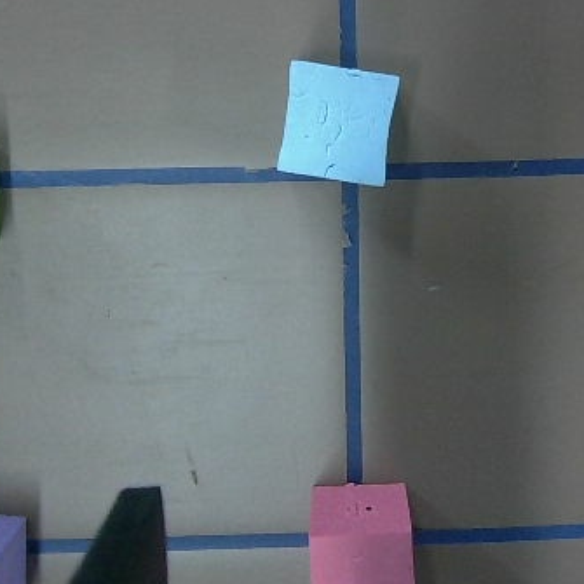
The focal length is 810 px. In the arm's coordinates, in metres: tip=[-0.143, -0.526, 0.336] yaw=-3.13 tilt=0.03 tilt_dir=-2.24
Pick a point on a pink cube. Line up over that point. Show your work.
Pink cube: pixel (363, 572)
Spot straight below the gripper: (356, 255)
Gap right in the picture ≈ 0.000 m
Gap up in the picture ≈ -0.178 m
Picture right, in the arm's axes = (cos(yaw), sin(yaw)) = (cos(-3.13), sin(-3.13)) = (-1.000, -0.012)
Picture up, in the arm's axes = (-sin(yaw), cos(yaw)) = (0.012, -1.000)
Move = gap right × picture right + gap up × picture up = 0.000 × (-1.000, -0.012) + (-0.178) × (0.012, -1.000) = (-0.002, 0.178) m
Goal = tip + move = (-0.143, -0.526) + (-0.002, 0.178) = (-0.145, -0.348) m
Length of the move = √((-0.002)² + 0.178²) = 0.178 m
Lined up before the move (within 0.02 m)? 0.178 ≥ 0.02, so no
